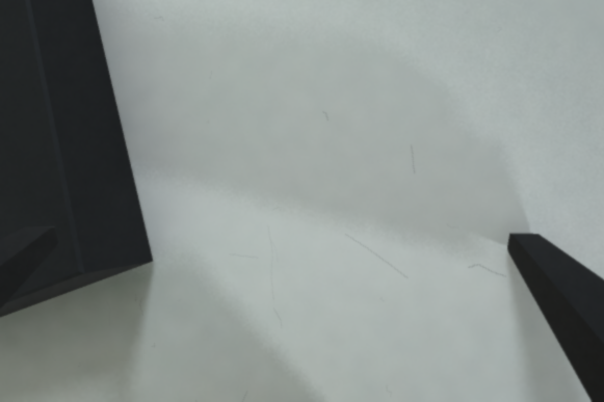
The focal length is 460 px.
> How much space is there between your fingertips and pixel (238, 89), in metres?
About 0.049 m from pixel (238, 89).
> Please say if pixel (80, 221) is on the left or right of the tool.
Left, no doubt.
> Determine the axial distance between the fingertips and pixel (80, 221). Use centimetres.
Something like 1.3 cm.
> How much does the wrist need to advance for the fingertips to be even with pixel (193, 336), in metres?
0.012 m more.
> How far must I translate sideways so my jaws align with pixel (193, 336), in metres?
0.027 m to the left, more or less.
